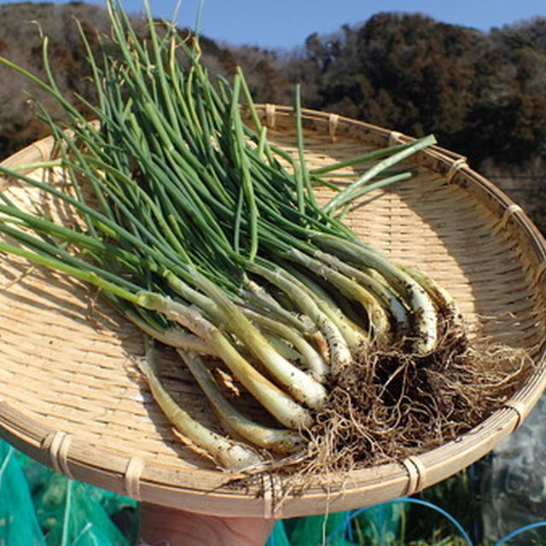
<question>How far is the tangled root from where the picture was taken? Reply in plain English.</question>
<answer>Estimated at 0.697 m.</answer>
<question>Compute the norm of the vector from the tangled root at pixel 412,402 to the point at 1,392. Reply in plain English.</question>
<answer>Close to 0.278 m.</answer>
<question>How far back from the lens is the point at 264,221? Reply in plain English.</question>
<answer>Its depth is about 0.819 m.</answer>
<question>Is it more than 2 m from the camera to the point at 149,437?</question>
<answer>nope</answer>
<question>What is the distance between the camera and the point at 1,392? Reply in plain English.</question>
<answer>Close to 0.749 m.</answer>
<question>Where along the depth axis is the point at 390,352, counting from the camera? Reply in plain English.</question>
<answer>Maybe 0.702 m.</answer>
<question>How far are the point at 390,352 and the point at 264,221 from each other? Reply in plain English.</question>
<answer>Around 0.168 m.</answer>
